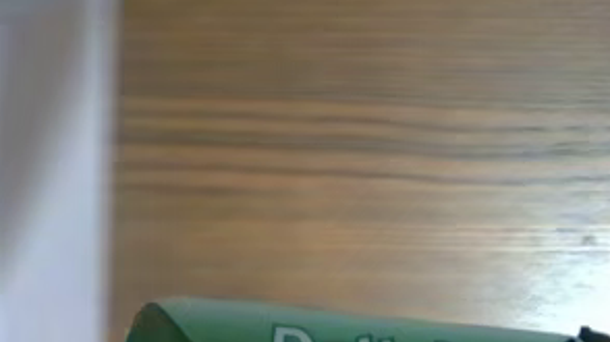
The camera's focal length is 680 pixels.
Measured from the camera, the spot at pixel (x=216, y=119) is 0.243m away.
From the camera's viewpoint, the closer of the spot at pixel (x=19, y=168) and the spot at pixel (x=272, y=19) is the spot at pixel (x=19, y=168).
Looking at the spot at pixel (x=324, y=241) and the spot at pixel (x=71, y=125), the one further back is the spot at pixel (x=324, y=241).
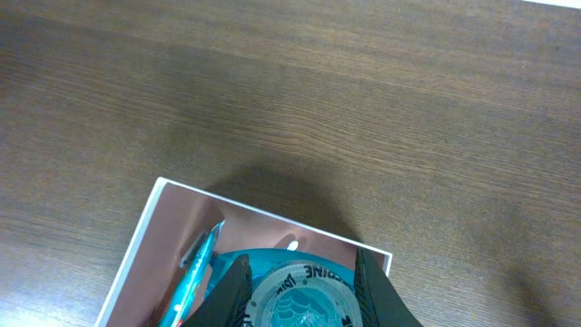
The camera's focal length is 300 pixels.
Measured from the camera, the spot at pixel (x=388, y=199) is 0.316m away.
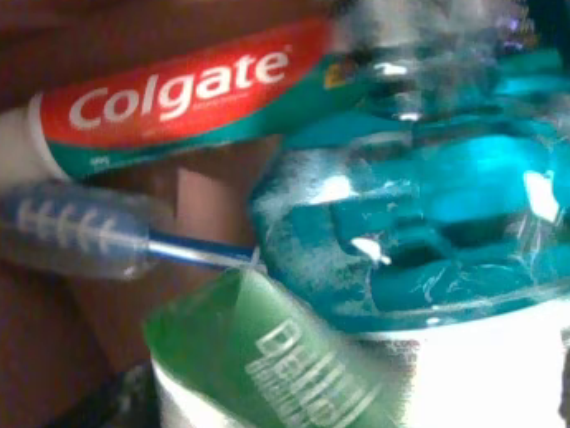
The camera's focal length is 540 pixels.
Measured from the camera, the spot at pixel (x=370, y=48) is 0.081m away.
